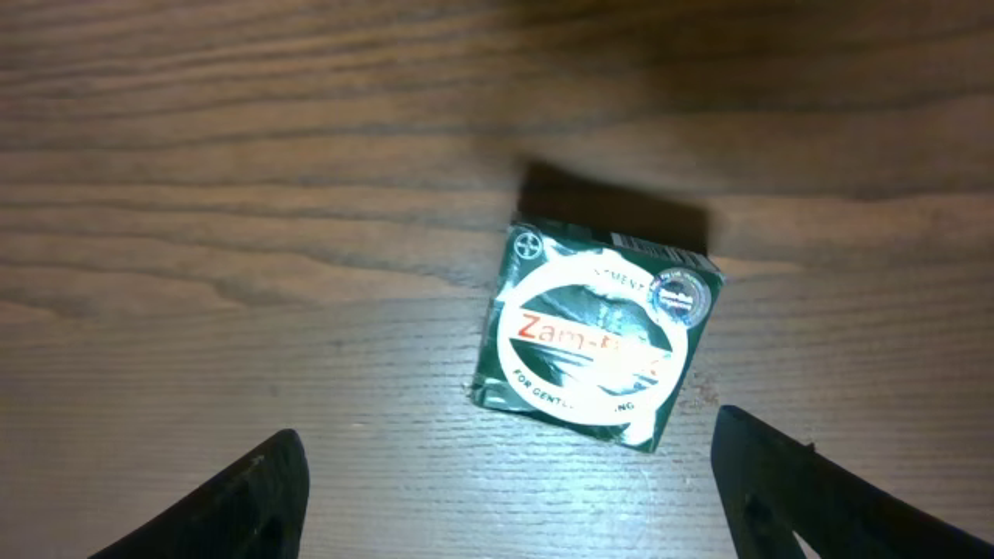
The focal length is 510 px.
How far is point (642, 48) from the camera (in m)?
0.149
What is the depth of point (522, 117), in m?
0.161
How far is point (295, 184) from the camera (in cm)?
18.0
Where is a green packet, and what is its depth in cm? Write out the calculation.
Pixel: (601, 305)
Opposite edges: (492, 303), (689, 358)
Span in pixels = √((689 − 492)² + (358 − 303)²) = 205 px
Actual span ≈ 5.9 cm
Distance = focal length × actual span / span in pixels = 510 × 5.9 / 205 = 14.7 cm
